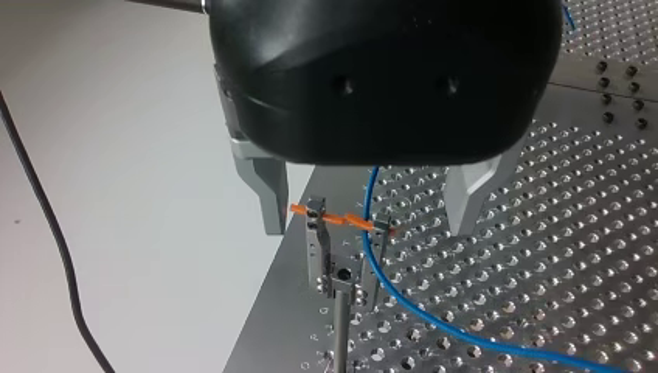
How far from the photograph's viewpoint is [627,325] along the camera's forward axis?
32.4cm

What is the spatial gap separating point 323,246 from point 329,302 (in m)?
0.148

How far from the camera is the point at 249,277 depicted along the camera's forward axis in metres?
0.396

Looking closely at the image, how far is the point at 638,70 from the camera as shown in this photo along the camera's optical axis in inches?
20.30

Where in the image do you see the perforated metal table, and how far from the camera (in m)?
[545, 272], 0.351 m

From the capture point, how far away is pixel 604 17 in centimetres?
58.7

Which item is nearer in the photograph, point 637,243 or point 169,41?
point 637,243

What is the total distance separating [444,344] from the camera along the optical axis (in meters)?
0.320

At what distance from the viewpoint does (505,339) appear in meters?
0.318

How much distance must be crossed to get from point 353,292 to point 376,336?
120 millimetres

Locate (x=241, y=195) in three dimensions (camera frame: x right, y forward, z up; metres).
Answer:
(-0.090, 0.454, 0.006)

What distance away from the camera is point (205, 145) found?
498 millimetres

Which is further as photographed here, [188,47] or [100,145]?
[188,47]

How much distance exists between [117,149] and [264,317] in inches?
11.19

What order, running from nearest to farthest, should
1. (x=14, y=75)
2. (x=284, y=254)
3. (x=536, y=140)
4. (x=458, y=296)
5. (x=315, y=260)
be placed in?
(x=315, y=260), (x=458, y=296), (x=284, y=254), (x=536, y=140), (x=14, y=75)

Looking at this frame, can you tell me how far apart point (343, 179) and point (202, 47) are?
12.94 inches

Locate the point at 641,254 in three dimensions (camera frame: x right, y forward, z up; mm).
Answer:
(235, 362, -40)

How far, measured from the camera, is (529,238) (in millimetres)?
371
